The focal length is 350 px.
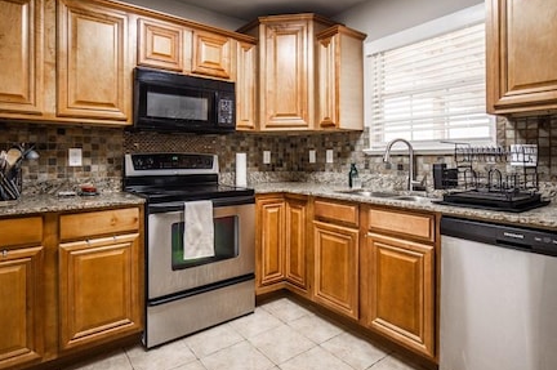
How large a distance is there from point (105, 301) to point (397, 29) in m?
2.79

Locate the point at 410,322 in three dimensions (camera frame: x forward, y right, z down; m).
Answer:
(1.98, 0.72, 0.75)

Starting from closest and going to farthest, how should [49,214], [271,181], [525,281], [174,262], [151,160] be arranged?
[525,281] → [49,214] → [174,262] → [151,160] → [271,181]

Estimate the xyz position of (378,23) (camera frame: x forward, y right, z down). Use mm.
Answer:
(2837, 838, -1358)

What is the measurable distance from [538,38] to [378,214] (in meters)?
1.21

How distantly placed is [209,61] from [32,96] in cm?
121

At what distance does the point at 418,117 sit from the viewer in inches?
104

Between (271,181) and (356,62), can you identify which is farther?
(271,181)

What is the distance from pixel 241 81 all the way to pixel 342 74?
2.76ft

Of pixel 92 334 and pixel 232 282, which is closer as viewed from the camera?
pixel 92 334

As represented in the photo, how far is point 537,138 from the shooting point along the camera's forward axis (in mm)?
1992

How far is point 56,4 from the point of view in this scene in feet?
6.76

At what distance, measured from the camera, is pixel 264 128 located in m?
2.98

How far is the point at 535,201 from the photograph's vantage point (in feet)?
5.88

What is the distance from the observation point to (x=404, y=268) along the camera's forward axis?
2.00 m

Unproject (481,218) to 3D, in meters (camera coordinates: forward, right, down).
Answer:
(1.63, 0.94, 0.15)

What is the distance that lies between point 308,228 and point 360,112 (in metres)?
1.11

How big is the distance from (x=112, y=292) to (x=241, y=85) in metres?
1.79

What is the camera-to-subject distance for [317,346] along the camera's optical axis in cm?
223

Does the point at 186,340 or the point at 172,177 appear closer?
the point at 186,340

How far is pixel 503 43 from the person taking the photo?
1.80m

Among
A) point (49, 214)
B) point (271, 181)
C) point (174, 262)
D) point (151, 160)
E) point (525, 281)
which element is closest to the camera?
point (525, 281)

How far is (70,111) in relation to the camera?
2158 mm
